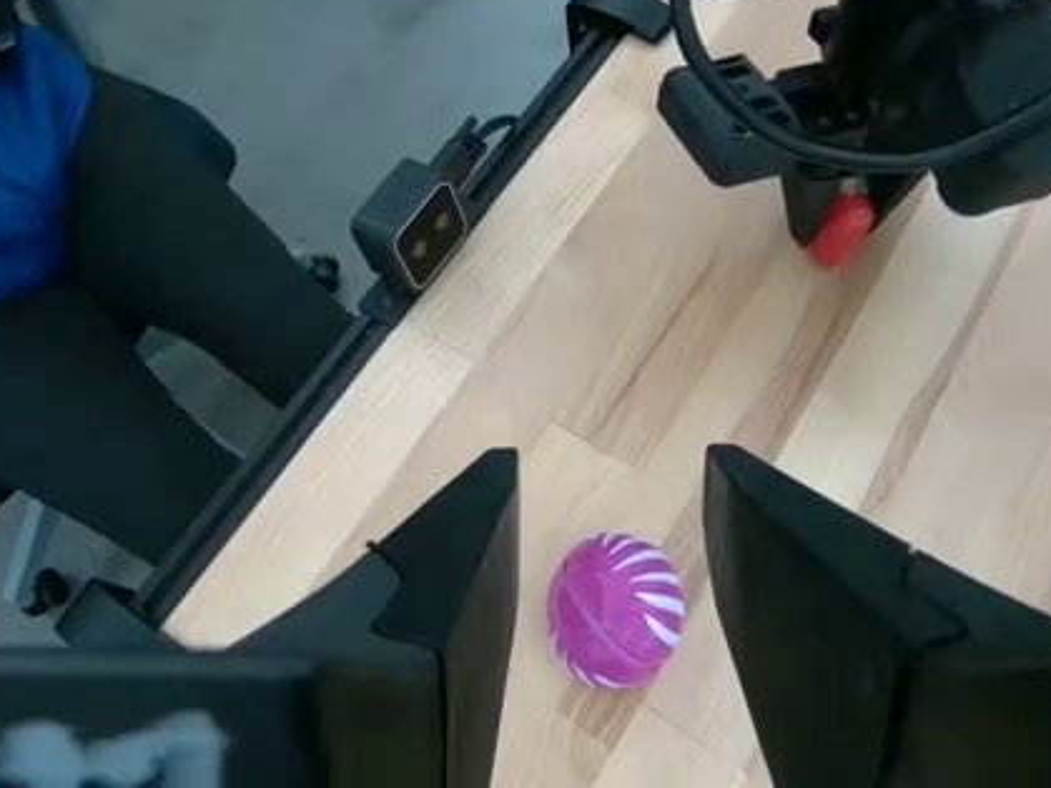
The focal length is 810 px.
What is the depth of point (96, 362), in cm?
72.0
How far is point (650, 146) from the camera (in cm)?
42.9
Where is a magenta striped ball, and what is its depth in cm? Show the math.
Position in the image: (618, 603)
Endpoints: (617, 535), (617, 686)
Size in pixels = 686 - 535 = 151 px
Actual size ≈ 5.3 cm
Depth = focal length × actual size / size in pixels = 810 × 5.3 / 151 = 28.4 cm
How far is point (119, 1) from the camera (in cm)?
174.0
